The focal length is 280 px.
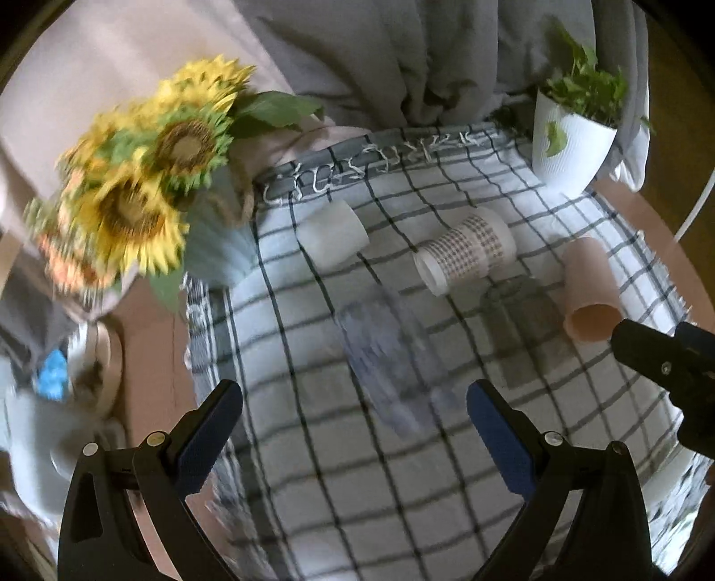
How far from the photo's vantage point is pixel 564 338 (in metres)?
0.238

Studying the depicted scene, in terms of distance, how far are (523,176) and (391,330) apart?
380 mm

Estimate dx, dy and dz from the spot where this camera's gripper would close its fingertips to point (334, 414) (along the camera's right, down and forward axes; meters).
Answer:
(-0.018, 0.071, 0.117)

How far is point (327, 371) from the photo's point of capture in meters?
0.269

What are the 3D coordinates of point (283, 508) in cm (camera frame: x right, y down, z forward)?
(-6.9, 20.1, 20.7)

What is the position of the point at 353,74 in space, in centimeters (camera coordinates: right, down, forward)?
(-0.1, -31.2, 28.0)

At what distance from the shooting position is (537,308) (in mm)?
261

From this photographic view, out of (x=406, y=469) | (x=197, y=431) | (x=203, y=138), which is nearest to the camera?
(x=197, y=431)

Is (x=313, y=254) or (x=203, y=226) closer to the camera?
(x=203, y=226)

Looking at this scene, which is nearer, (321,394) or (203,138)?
(203,138)

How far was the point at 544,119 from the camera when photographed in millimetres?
256

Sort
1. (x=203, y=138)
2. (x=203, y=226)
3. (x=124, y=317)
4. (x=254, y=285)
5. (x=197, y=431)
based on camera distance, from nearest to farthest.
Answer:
1. (x=197, y=431)
2. (x=203, y=138)
3. (x=203, y=226)
4. (x=254, y=285)
5. (x=124, y=317)

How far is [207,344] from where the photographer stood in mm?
308

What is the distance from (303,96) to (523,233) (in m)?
0.393

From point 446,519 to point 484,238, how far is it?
269 mm

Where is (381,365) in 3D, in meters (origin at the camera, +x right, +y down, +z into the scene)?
(0.020, 0.046, 0.200)

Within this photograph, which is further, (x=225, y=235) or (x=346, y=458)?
(x=225, y=235)

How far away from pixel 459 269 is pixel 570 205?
0.288 meters

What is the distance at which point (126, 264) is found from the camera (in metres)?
0.160

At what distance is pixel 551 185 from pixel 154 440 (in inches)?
21.16

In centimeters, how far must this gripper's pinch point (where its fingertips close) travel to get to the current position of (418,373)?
14.2

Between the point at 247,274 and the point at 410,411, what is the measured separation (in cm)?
26.6

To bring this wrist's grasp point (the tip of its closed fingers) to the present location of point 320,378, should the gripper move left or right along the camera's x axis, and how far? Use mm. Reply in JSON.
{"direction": "left", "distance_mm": 34}

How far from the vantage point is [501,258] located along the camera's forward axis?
0.812ft

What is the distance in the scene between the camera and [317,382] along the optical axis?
10.45 inches

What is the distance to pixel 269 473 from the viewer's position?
0.226 meters

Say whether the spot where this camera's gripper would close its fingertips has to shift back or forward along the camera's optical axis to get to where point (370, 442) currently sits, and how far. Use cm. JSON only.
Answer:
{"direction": "forward", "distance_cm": 10.0}
